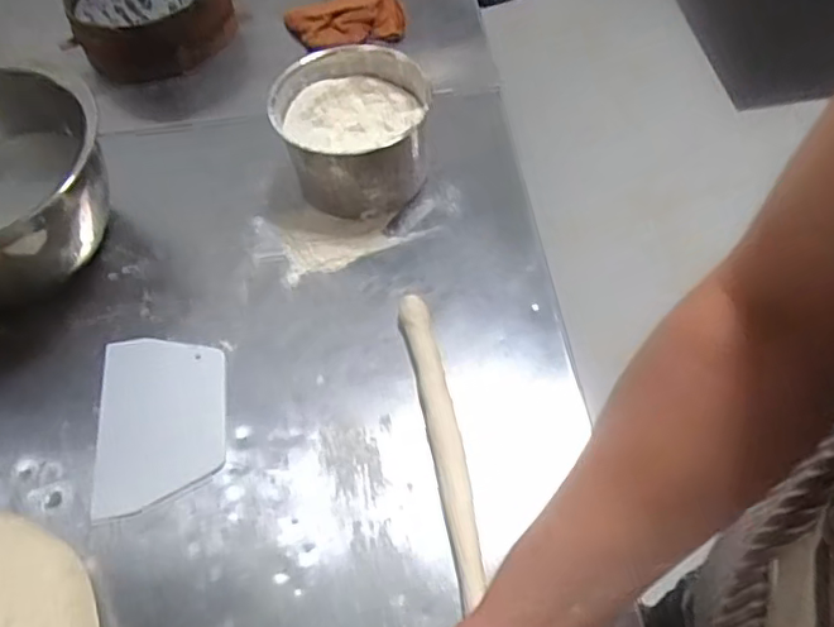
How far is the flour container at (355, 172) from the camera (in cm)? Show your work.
Opposite edges: (350, 44), (350, 218)
True span ~ 20.3 cm
Span in the image = 218 - 44 = 174 px
Focal length ~ 720 px
Depth = focal length * true span / span in the image = 720 * 20.3 / 174 = 84.0 cm
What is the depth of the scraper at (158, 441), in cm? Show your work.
Opposite edges: (142, 338), (142, 511)
True span ~ 17.0 cm
Span in the image = 511 - 338 = 173 px
Depth = focal length * true span / span in the image = 720 * 17.0 / 173 = 70.8 cm
